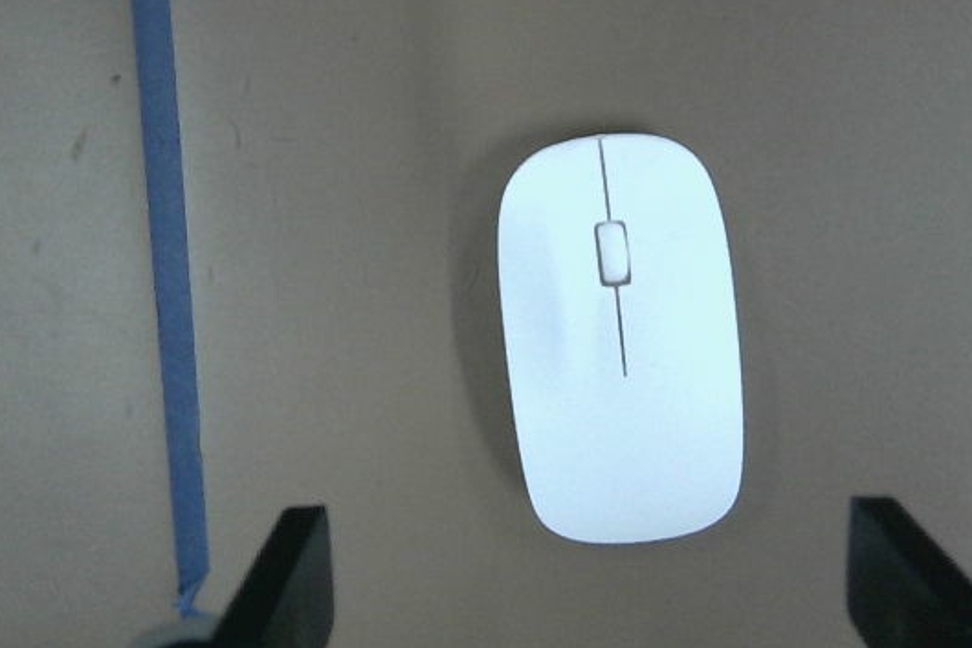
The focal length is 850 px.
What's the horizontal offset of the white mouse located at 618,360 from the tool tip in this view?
Right: 0.5 inches.
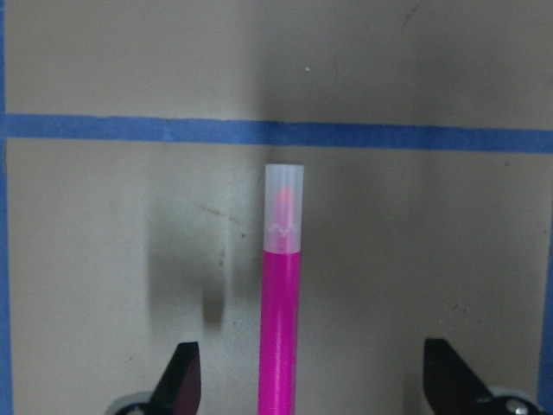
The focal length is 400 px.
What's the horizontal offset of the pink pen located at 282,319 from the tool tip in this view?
Left: 0.4 inches.
